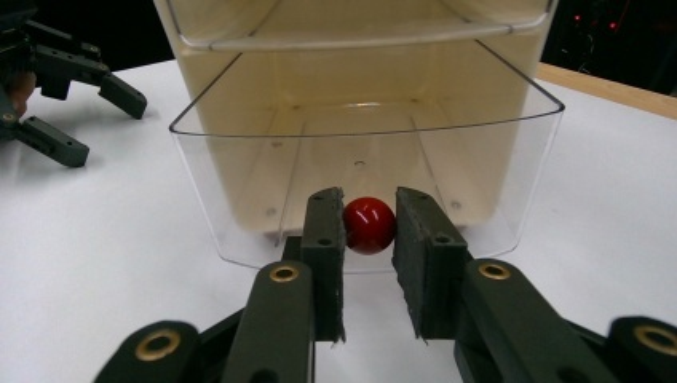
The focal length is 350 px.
- depth of pixel (650, 126): 0.257 meters
- closer: pixel (75, 193) or pixel (16, 161): Pixel (75, 193)
- pixel (59, 82) camera range: 0.300 meters
